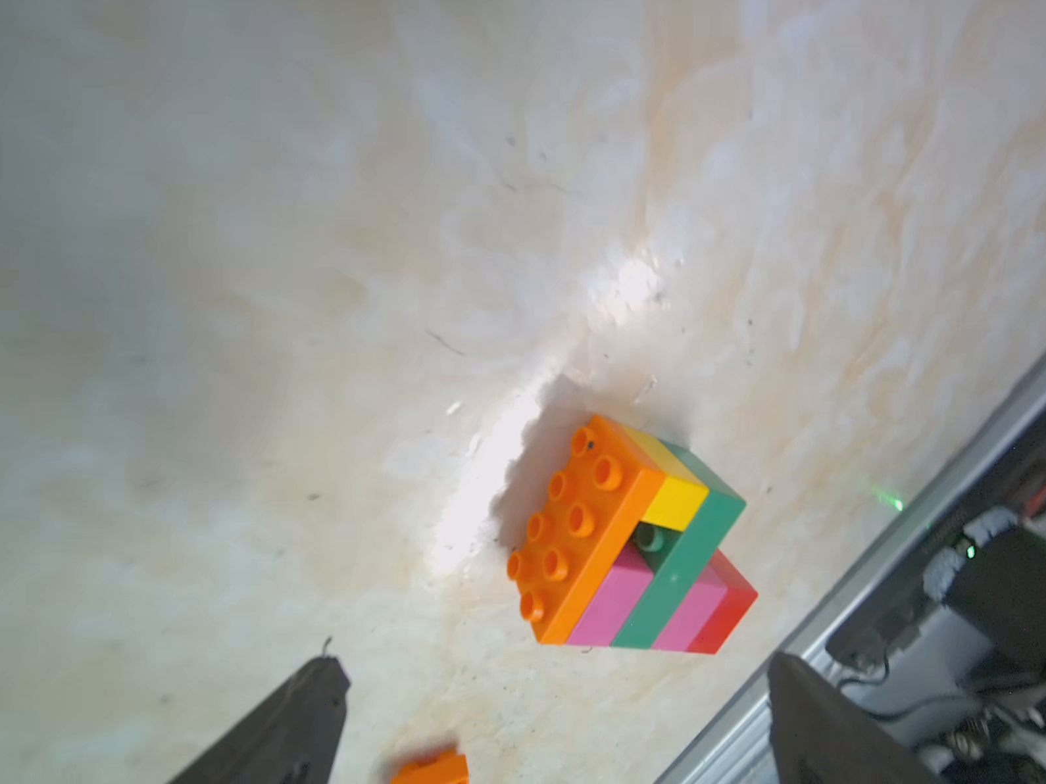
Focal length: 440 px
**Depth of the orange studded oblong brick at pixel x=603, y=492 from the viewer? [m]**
0.13 m

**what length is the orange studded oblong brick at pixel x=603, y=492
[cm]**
6 cm

